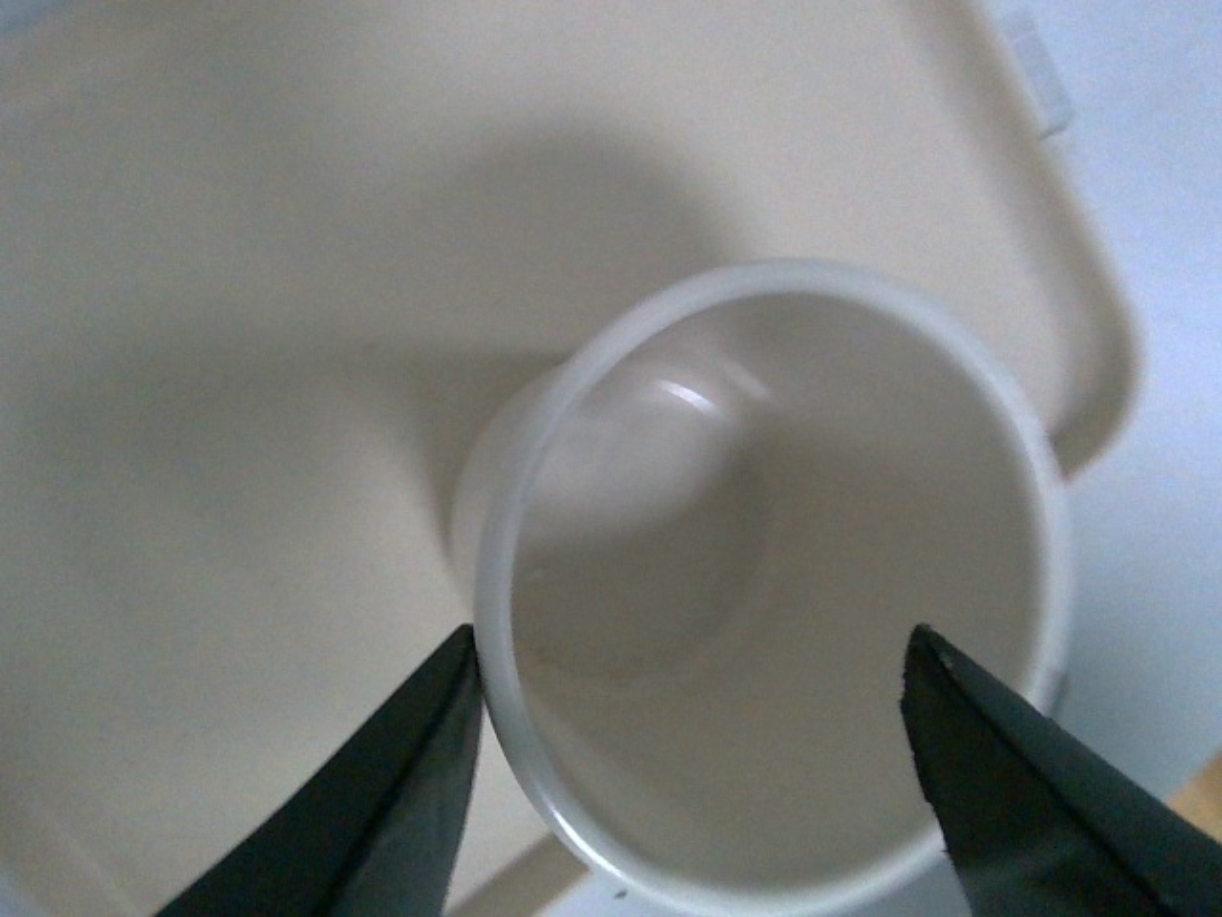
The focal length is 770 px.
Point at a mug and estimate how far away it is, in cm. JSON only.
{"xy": [766, 593], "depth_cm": 18.5}
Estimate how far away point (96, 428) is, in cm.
15.6
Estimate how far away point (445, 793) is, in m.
0.085
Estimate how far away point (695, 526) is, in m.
0.185
